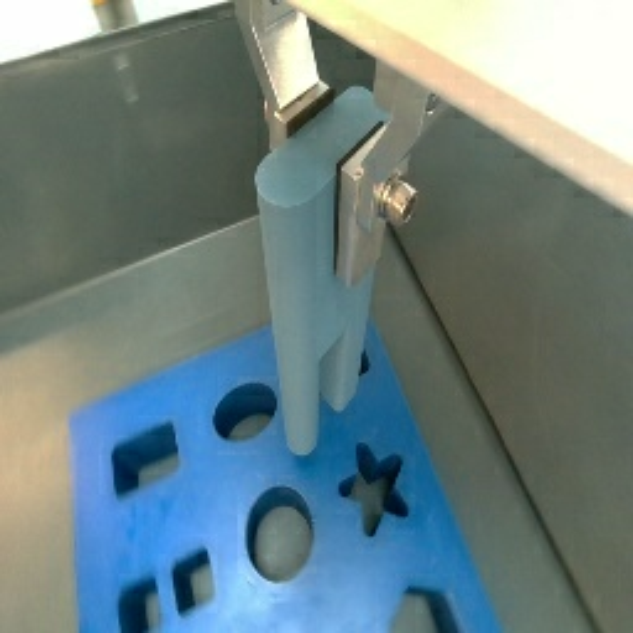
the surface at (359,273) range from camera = 14.9 centimeters
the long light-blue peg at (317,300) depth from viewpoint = 15.2 centimeters
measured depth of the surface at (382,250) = 39.8 centimeters
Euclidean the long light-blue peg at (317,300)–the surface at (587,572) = 26.1 centimeters
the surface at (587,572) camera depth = 26.6 centimeters
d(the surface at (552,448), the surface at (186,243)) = 35.3 centimeters
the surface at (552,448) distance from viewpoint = 28.6 centimeters
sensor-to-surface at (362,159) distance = 11.9 centimeters
